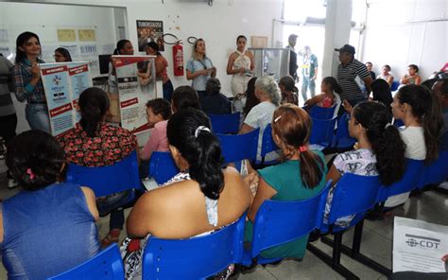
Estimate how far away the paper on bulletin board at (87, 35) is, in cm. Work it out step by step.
Endpoints: (77, 35), (95, 35)
Physical span ≈ 30.9 cm
Span in pixels = 95 − 77 = 18 px
Focal length ≈ 300 px
Depth = focal length × physical span / span in pixels = 300 × 30.9 / 18 = 515.0 cm
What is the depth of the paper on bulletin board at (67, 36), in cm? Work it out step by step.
Endpoints: (56, 35), (76, 35)
Physical span ≈ 31.8 cm
Span in pixels = 76 − 56 = 20 px
Depth = focal length × physical span / span in pixels = 300 × 31.8 / 20 = 477.0 cm
